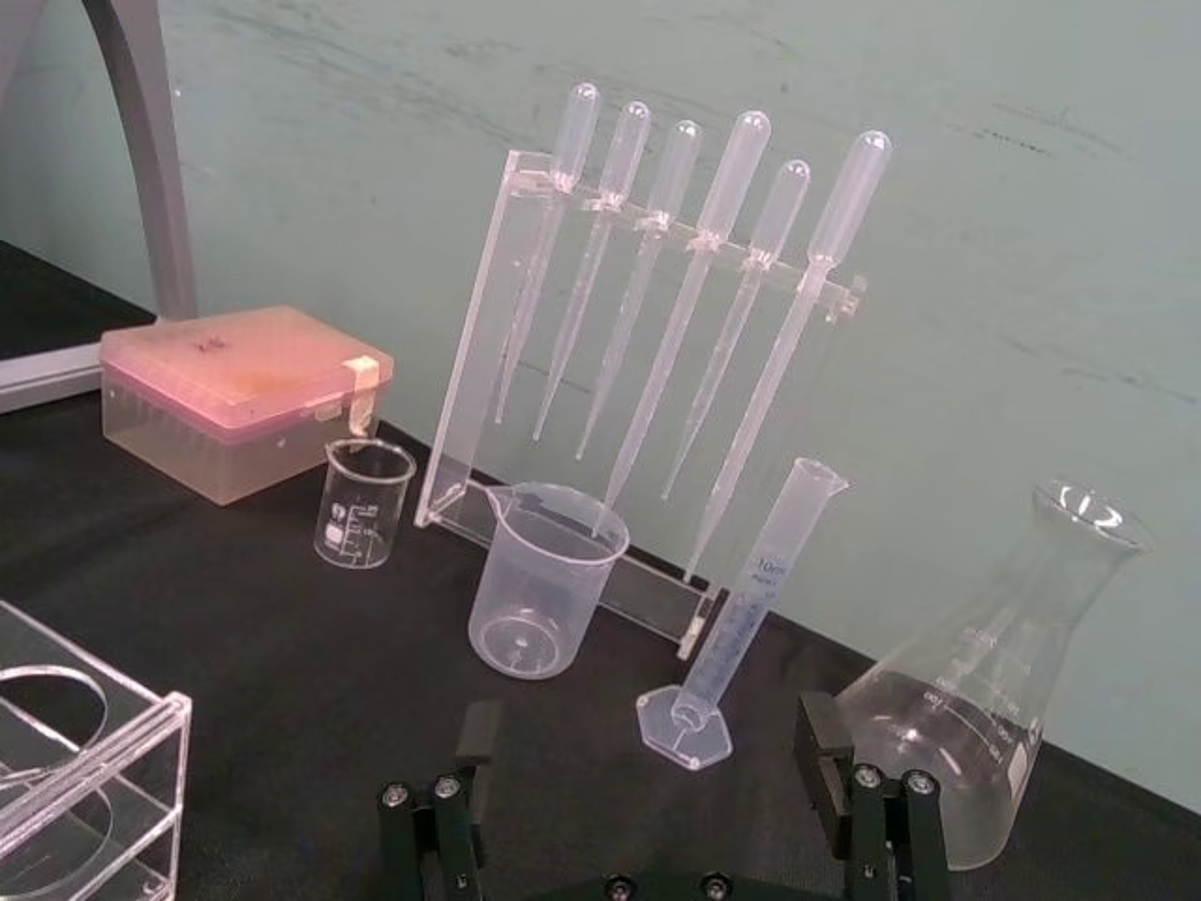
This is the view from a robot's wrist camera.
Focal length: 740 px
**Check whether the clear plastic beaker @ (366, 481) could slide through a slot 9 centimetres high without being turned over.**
yep

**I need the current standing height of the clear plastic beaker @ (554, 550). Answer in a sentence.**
In this pose, the height of the clear plastic beaker @ (554, 550) is 6.8 centimetres.

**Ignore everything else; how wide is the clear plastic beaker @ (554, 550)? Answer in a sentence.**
A gripper closing on the clear plastic beaker @ (554, 550) needs an opening of about 4.9 centimetres.

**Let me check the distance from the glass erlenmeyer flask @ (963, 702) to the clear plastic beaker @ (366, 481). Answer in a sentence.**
From the glass erlenmeyer flask @ (963, 702) to the clear plastic beaker @ (366, 481) it is 24.9 centimetres.

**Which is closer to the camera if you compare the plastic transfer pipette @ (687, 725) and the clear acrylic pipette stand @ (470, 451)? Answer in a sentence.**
Between the plastic transfer pipette @ (687, 725) and the clear acrylic pipette stand @ (470, 451), the one more in the foreground is the plastic transfer pipette.

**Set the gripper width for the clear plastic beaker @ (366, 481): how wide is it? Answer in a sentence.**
Side to side, the width of the clear plastic beaker @ (366, 481) is about 3.3 centimetres.

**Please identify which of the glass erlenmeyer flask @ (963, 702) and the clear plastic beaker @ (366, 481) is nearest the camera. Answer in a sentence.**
Out of the glass erlenmeyer flask @ (963, 702) and the clear plastic beaker @ (366, 481), closest to the camera is the glass erlenmeyer flask.

